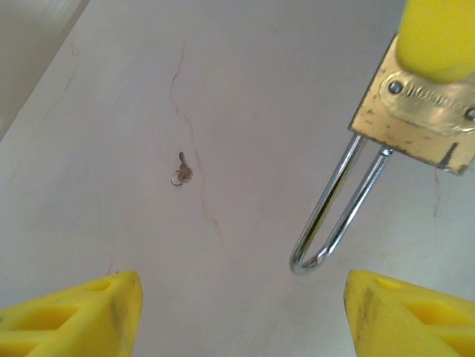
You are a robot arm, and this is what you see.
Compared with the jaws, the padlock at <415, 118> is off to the right.
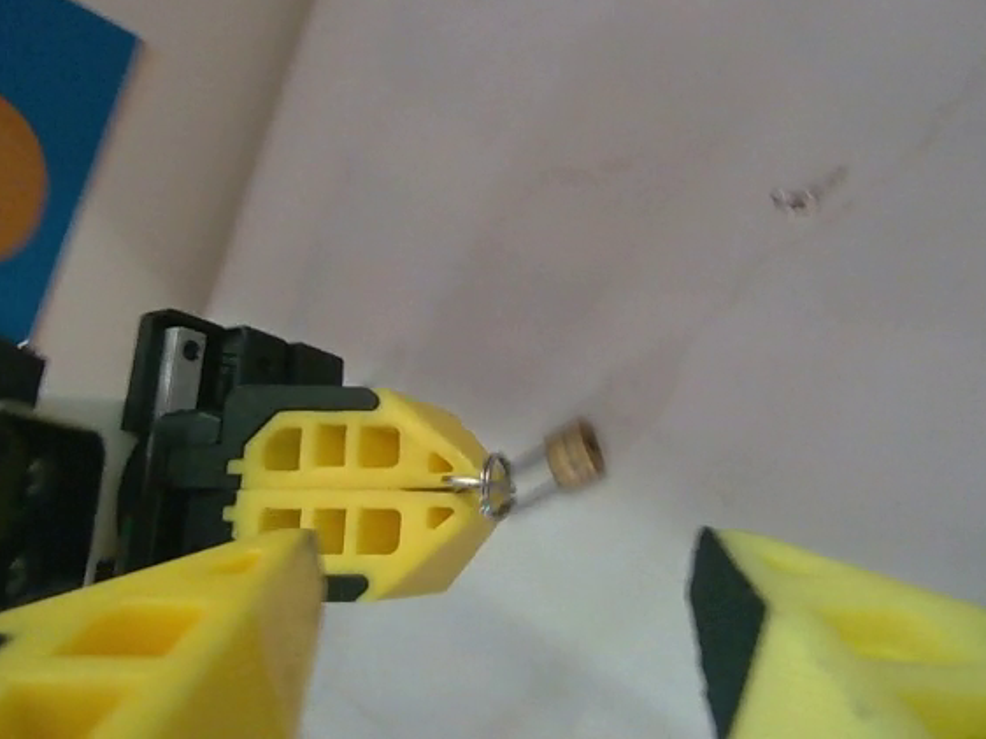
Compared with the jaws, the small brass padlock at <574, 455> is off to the right.
